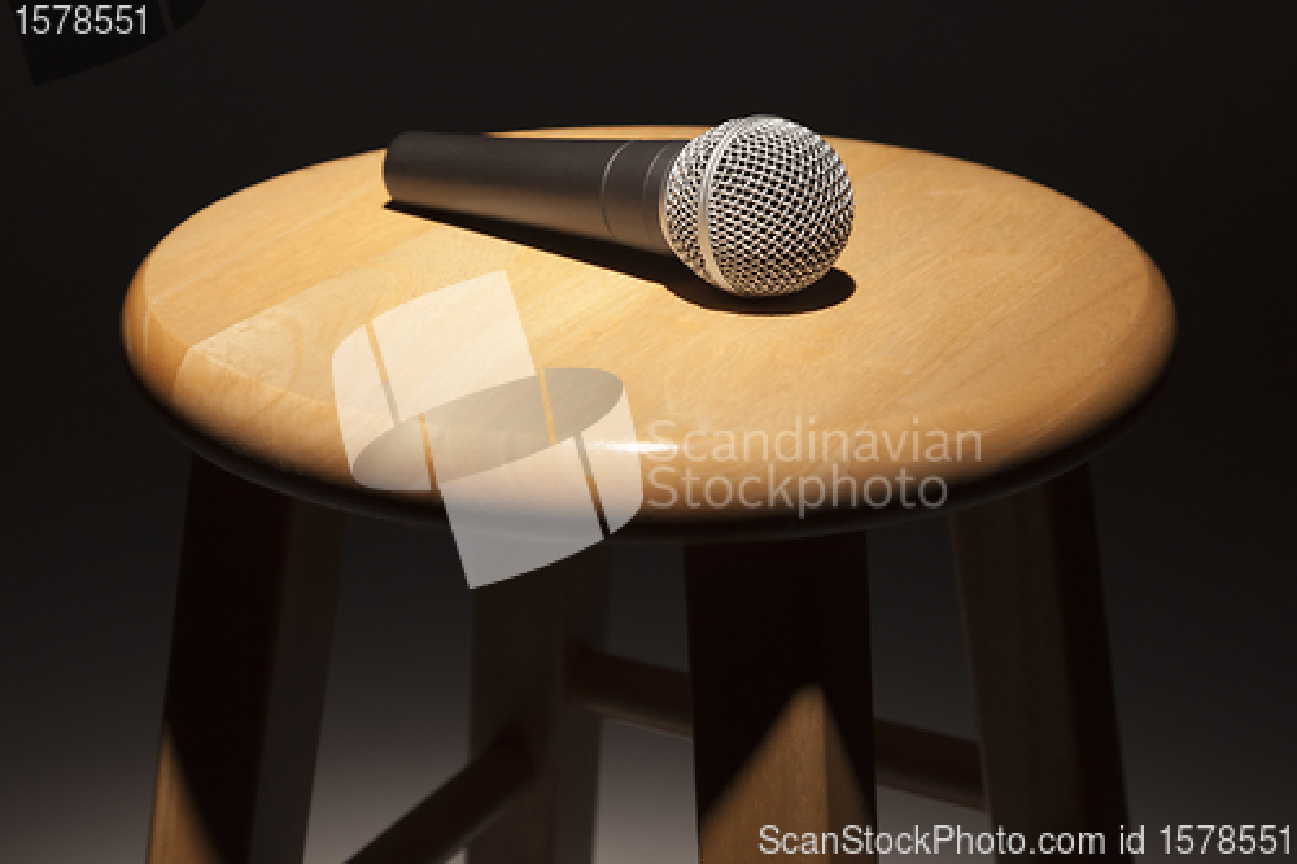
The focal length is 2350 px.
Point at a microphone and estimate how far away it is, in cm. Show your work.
Pixel: (654, 193)
Endpoints: (385, 167), (852, 219)
Apparent size = √((852 − 385)² + (219 − 167)²) = 470 px
True size ≈ 13.2 cm
Distance from the camera = focal length × true size ÷ apparent size = 2350 × 13.2 ÷ 470 = 66.0 cm
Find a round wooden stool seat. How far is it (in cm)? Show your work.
Pixel: (706, 369)
Endpoints: (123, 323), (1166, 354)
Apparent size = √((1166 − 123)² + (354 − 323)²) = 1043 px
True size ≈ 28.5 cm
Distance from the camera = focal length × true size ÷ apparent size = 2350 × 28.5 ÷ 1043 = 64.2 cm
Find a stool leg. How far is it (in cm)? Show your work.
Pixel: (242, 675)
Endpoints: (226, 862), (263, 489)
Apparent size = √((263 − 226)² + (862 − 489)²) = 375 px
True size ≈ 11.1 cm
Distance from the camera = focal length × true size ÷ apparent size = 2350 × 11.1 ÷ 375 = 69.6 cm
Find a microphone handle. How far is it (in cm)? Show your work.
Pixel: (538, 182)
Endpoints: (385, 164), (660, 195)
Apparent size = √((660 − 385)² + (195 − 164)²) = 277 px
True size ≈ 8.5 cm
Distance from the camera = focal length × true size ÷ apparent size = 2350 × 8.5 ÷ 277 = 72.1 cm
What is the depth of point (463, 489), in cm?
57.6
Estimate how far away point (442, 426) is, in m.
0.584
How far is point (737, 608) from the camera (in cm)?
60.4
